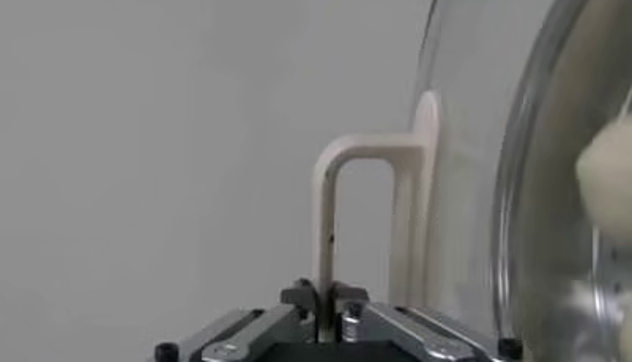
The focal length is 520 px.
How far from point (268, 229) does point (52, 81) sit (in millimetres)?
279

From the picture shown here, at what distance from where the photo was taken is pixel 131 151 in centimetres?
54.6

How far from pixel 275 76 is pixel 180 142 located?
122 millimetres

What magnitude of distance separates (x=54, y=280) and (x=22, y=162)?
135 millimetres

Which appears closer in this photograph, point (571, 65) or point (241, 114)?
point (571, 65)

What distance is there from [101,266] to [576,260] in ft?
1.522

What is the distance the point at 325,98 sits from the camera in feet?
1.768

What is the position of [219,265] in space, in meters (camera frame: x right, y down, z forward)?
(-0.106, 0.092, 0.564)

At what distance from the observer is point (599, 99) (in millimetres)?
321

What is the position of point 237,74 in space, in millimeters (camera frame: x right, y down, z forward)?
(-83, -111, 534)

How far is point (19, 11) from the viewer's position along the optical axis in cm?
52.5

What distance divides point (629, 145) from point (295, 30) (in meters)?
0.335

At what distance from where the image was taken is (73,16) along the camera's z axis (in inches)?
20.72

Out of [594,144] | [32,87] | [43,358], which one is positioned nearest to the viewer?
[594,144]

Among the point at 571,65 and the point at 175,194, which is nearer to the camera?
the point at 571,65

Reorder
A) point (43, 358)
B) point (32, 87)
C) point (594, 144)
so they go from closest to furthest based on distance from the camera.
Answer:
point (594, 144), point (32, 87), point (43, 358)

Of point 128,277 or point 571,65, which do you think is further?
point 128,277

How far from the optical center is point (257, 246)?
561 millimetres

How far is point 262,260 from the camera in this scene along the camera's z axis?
563 mm

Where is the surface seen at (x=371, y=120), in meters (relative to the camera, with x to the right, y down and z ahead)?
(0.057, -0.063, 0.542)

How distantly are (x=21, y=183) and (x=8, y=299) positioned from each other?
0.135 metres

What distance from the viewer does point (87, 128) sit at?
54.2cm

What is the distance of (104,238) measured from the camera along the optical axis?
1.834ft
